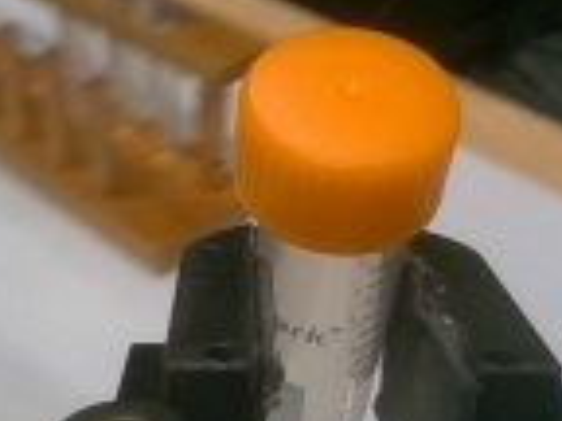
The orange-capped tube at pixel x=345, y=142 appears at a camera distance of 0.064 m.
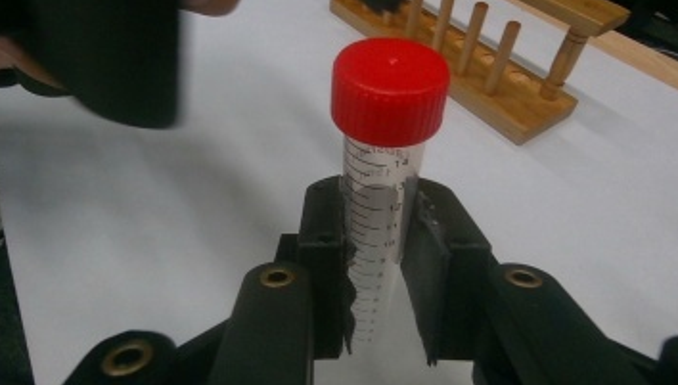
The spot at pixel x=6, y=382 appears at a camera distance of 0.226 m.
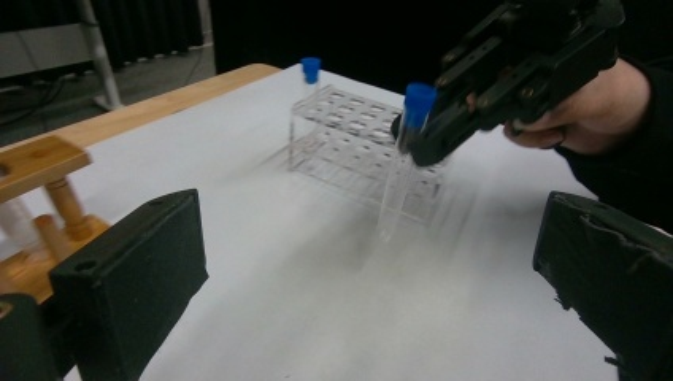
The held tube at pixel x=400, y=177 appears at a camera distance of 0.220 m.
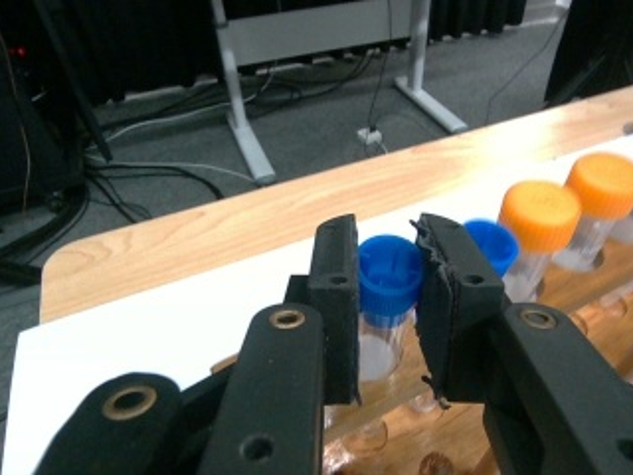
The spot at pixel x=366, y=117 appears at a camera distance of 1.664 m.
